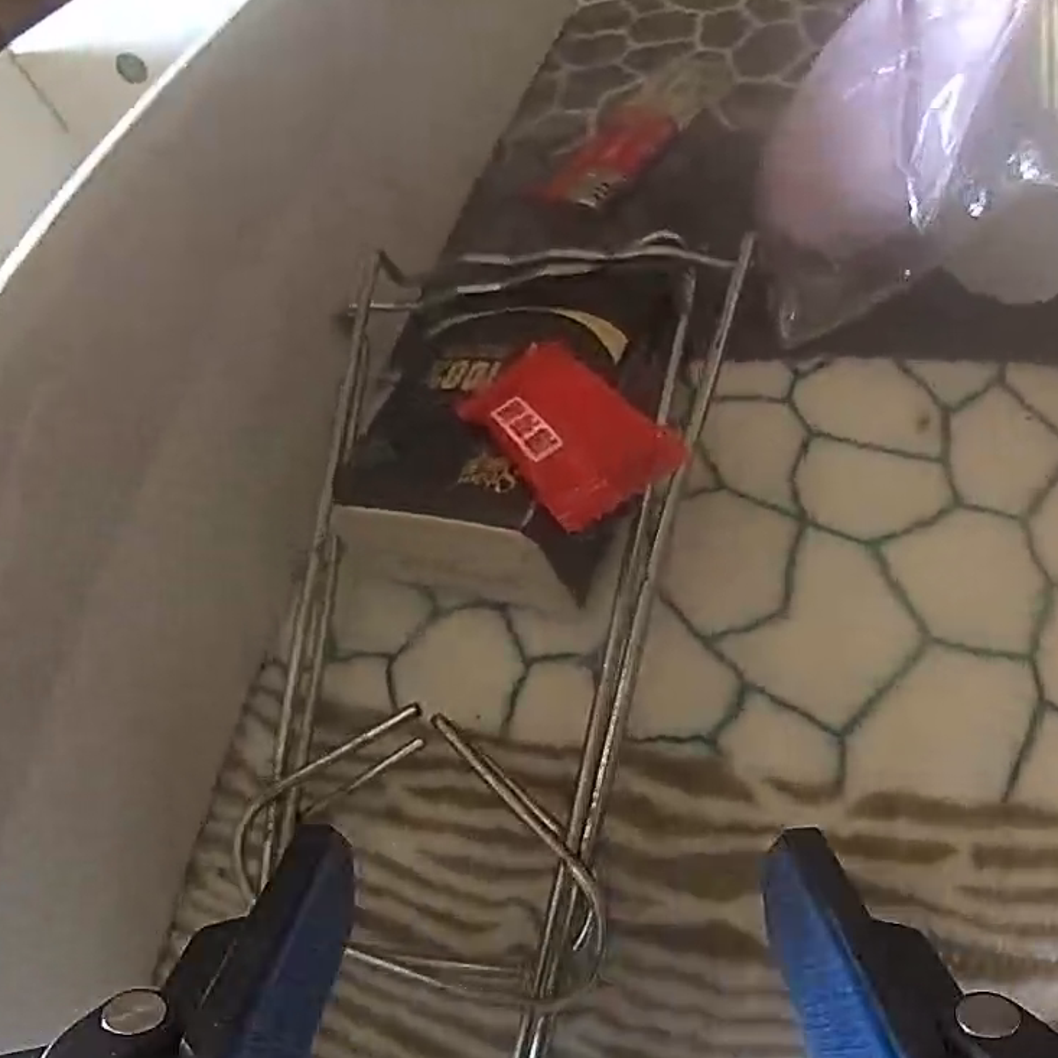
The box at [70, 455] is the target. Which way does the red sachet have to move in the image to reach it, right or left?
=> Left.
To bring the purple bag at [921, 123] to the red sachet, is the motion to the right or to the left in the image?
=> Left.
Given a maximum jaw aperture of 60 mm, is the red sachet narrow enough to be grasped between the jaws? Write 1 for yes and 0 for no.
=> 1
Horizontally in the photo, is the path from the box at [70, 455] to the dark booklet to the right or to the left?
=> Right.
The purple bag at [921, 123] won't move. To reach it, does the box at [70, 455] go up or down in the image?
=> Up.
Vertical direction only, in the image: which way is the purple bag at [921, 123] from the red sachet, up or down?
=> Up.
